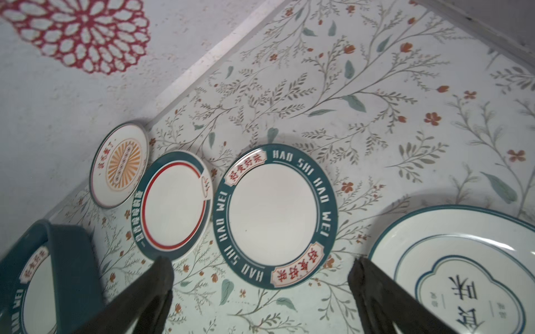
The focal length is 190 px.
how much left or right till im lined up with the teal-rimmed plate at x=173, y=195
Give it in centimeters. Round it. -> To line the gripper up with the teal-rimmed plate at x=173, y=195, it needs to move 17cm to the left.
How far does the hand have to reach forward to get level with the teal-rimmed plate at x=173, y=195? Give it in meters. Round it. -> The approach-axis offset between the TCP and the teal-rimmed plate at x=173, y=195 is 0.22m.
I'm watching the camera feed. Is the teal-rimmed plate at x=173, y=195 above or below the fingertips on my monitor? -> The teal-rimmed plate at x=173, y=195 appears above the fingertips in the frame.
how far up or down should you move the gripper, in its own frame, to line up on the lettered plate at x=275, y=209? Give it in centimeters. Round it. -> The gripper's vertical error to the lettered plate at x=275, y=209, expressed in its own frame, is 9cm down.
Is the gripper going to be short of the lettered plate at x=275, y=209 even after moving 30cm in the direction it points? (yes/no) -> No
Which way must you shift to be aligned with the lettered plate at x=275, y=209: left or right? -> To center on the lettered plate at x=275, y=209, the arm must translate right.
